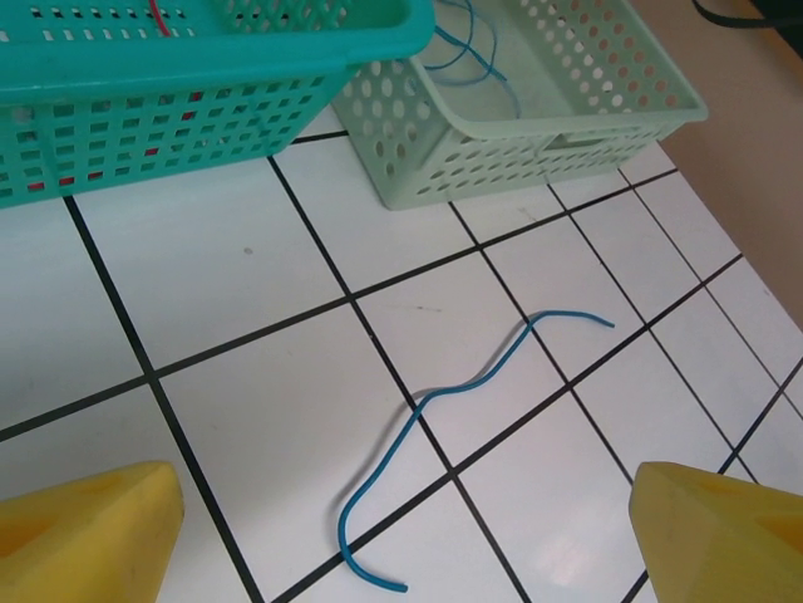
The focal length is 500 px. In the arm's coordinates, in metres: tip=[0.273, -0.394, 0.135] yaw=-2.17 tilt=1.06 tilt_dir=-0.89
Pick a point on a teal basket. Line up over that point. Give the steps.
Teal basket: pixel (123, 128)
Spot straight below the gripper: (261, 539)
Offset right in the image ~ -0.080 m
Offset up in the image ~ 0.127 m
Image right, in the arm's axes = (cos(yaw), sin(yaw)) = (cos(-2.17), sin(-2.17)) = (-0.564, -0.826)
Image up, in the arm's axes = (-sin(yaw), cos(yaw)) = (0.826, -0.564)
Move = offset right * image right + offset up * image up = -0.080 * (-0.564, -0.826) + 0.127 * (0.826, -0.564) = (0.150, -0.006) m
Target = tip + move = (0.273, -0.394) + (0.150, -0.006) = (0.423, -0.400) m
Distance to move = sqrt(0.150**2 + (-0.006)**2) = 0.150 m
Lined up to begin with (within 0.02 m)? 0.150 >= 0.02, so no
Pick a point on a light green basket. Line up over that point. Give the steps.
Light green basket: pixel (597, 87)
Spot straight below the gripper: (261, 539)
Offset right in the image ~ 0.220 m
Offset up in the image ~ 0.346 m
Image right, in the arm's axes = (cos(yaw), sin(yaw)) = (cos(-2.17), sin(-2.17)) = (-0.564, -0.826)
Image up, in the arm's axes = (-sin(yaw), cos(yaw)) = (0.826, -0.564)
Move = offset right * image right + offset up * image up = 0.220 * (-0.564, -0.826) + 0.346 * (0.826, -0.564) = (0.162, -0.377) m
Target = tip + move = (0.273, -0.394) + (0.162, -0.377) = (0.435, -0.771) m
Distance to move = sqrt(0.162**2 + (-0.377)**2) = 0.410 m
Lined up to begin with (within 0.02 m)? 0.410 >= 0.02, so no
